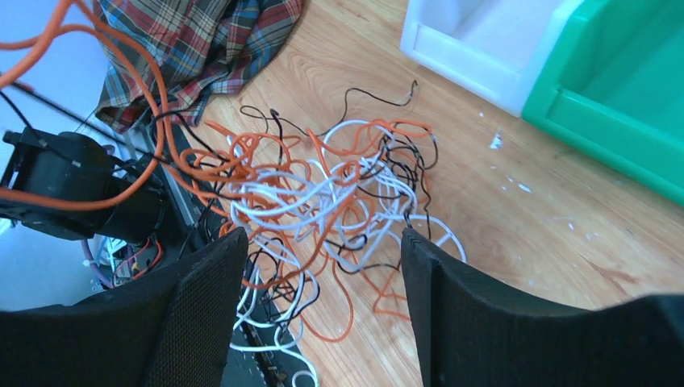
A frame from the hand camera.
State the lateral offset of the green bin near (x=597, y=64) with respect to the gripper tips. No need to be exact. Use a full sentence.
Seen from the wrist camera, the green bin near (x=597, y=64) is offset from the fingertips by 18 cm to the right.
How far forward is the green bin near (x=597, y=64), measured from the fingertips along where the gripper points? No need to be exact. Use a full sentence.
Ignoring sideways offset, the green bin near (x=597, y=64) is ahead of the fingertips along the approach axis by 14 cm.
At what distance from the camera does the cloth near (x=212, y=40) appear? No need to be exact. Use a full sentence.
In camera coordinates, the cloth near (x=212, y=40) has a depth of 41 cm.
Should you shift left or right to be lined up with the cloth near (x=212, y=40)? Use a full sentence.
Horizontally, the cloth near (x=212, y=40) is offset from the gripper to the left.
